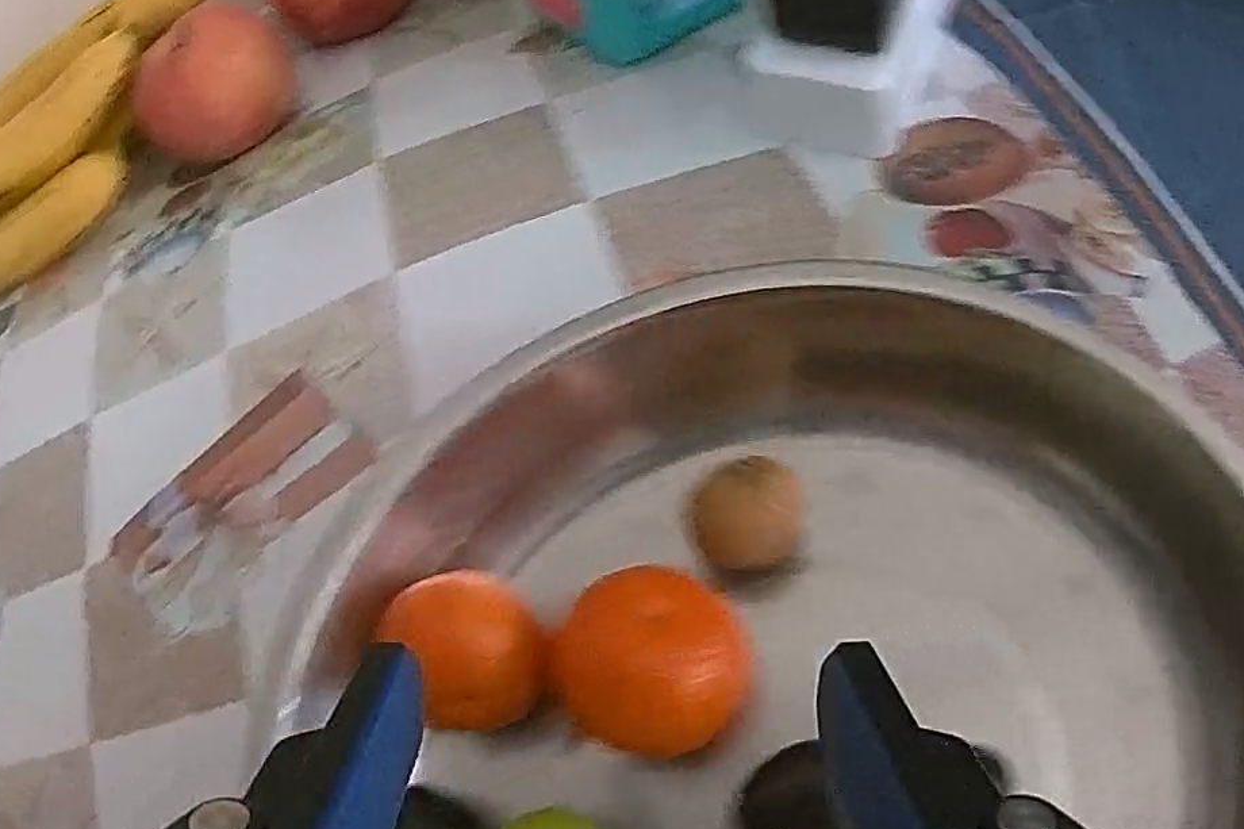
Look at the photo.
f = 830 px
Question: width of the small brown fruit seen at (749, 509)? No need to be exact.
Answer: Around 25 millimeters across.

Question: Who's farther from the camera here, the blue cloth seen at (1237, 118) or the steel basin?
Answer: Farther: the blue cloth

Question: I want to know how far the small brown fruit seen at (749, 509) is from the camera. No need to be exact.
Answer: 177 millimeters.

